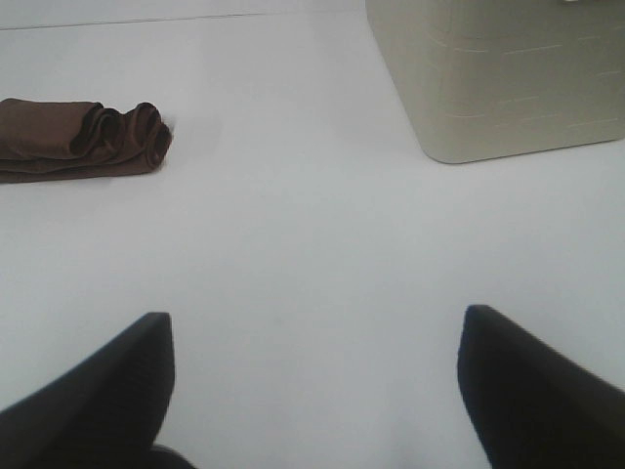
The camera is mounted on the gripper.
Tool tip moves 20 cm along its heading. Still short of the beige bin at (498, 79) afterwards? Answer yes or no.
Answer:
yes
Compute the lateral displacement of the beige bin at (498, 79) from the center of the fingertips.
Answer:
right by 158 mm
